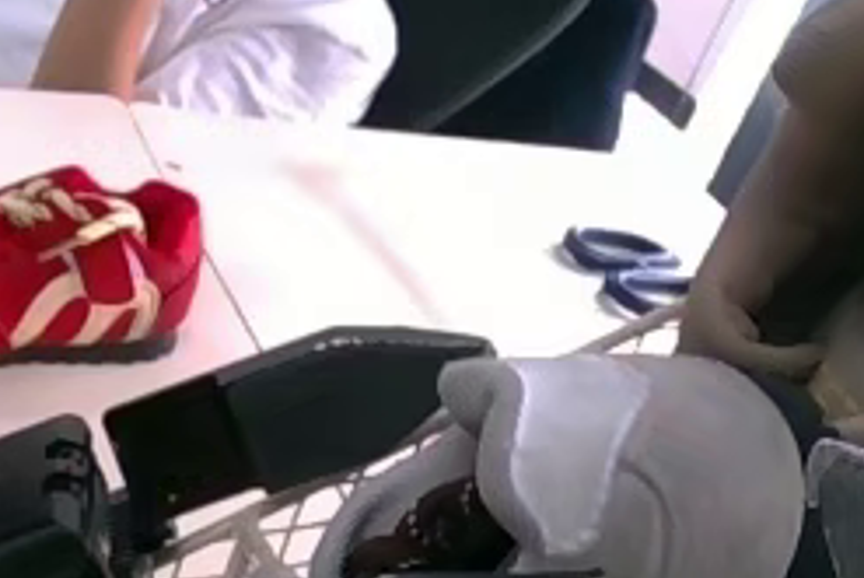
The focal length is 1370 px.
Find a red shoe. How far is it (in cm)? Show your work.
Position in the image: (71, 267)
Endpoints: (66, 169), (74, 358)
Apparent size = sqrt((74 - 66)^2 + (358 - 169)^2) = 189 px
Actual size: about 7.8 cm
Depth = focal length * actual size / apparent size = 1370 * 7.8 / 189 = 56.5 cm
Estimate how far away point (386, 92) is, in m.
0.987
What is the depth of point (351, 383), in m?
0.258
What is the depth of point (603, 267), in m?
0.793
